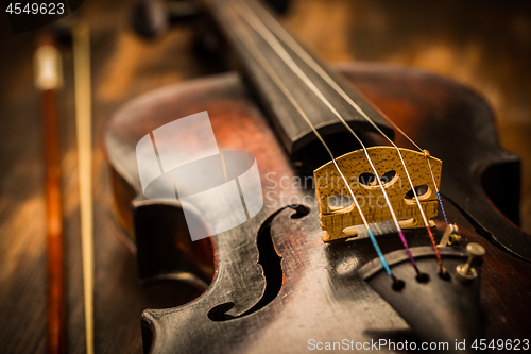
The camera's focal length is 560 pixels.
Operator: Find the real distance, not the image one, between the f-hole seen at (267, 266) and the violin bridge seen at (372, 192). I need it in mm. Reply in plain English.
Robot: Straight-line distance, the f-hole seen at (267, 266) to the violin bridge seen at (372, 192): 42 millimetres.
Operator: How much does the violin bridge measure along its longest side? I need it in mm. Answer in a sentence.
Robot: The longest visible dimension of the violin bridge is 39 millimetres.
Operator: i need the depth for the f-hole seen at (267, 266)
I need it in mm. Answer in a sentence.
Robot: The z-distance from the camera to the f-hole seen at (267, 266) is 185 millimetres.
